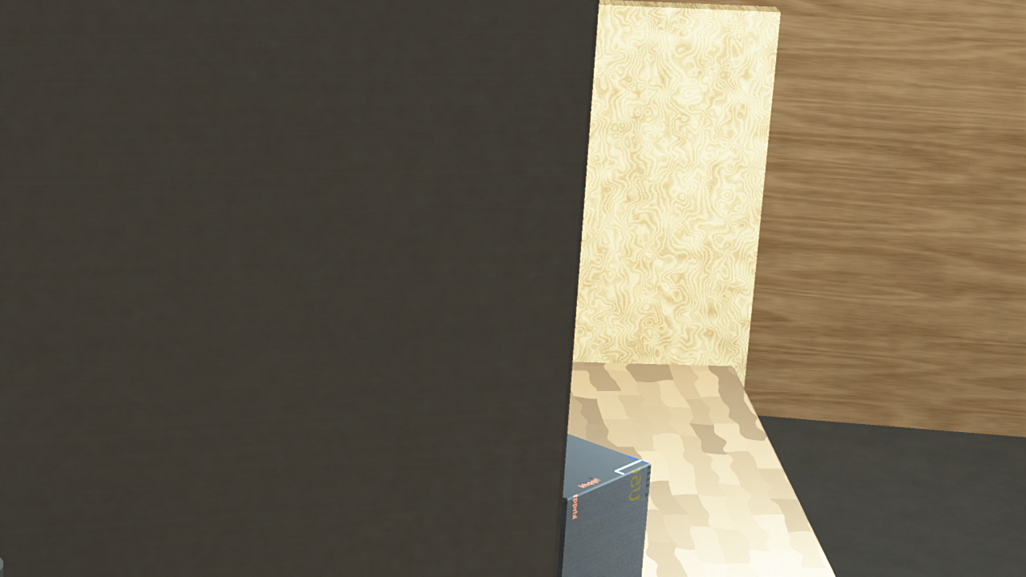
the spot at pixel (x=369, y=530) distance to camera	3.8 ft.
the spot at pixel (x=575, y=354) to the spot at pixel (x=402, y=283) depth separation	3.4 ft.
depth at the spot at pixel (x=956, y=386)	14.4 ft.
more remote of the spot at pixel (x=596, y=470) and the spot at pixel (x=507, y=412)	The spot at pixel (x=596, y=470).
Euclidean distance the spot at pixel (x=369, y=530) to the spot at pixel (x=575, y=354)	3.3 ft.
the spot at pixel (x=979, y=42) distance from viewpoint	13.8 ft.
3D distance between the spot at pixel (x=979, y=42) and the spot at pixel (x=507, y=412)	10.4 ft.
